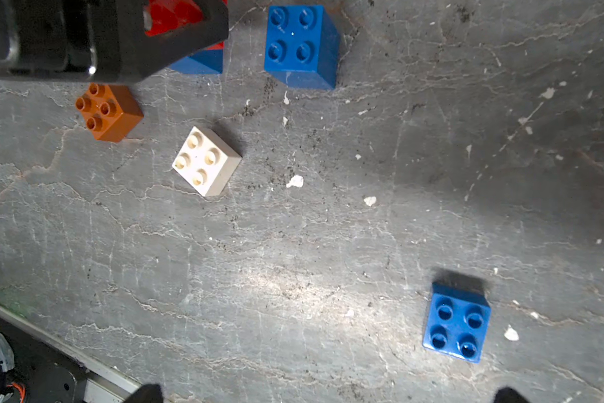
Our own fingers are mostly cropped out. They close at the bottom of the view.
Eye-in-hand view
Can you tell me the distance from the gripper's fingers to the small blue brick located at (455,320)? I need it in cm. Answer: 11.6
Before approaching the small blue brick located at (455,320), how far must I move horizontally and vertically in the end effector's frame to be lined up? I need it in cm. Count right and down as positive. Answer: (6.8, 4.8)
